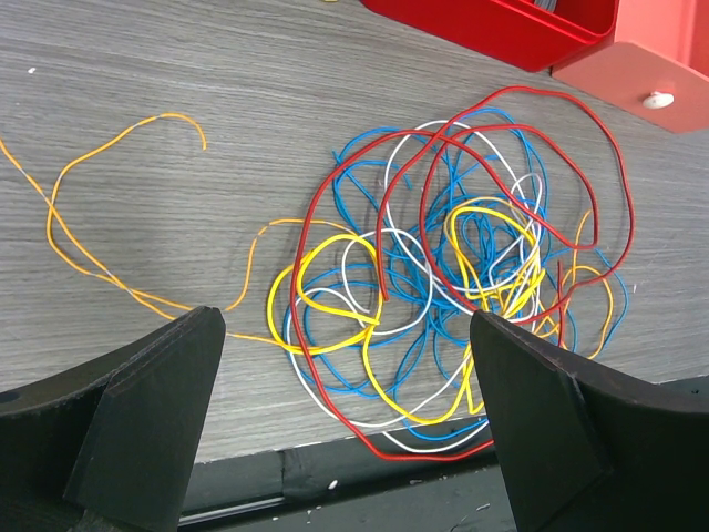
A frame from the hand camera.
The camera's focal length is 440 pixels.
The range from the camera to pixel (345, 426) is 29.2 cm.
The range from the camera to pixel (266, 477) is 28.8 cm.
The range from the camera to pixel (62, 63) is 22.3 cm.
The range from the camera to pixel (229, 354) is 26.0 cm.
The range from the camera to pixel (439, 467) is 33.5 cm.
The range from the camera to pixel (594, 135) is 38.5 cm.
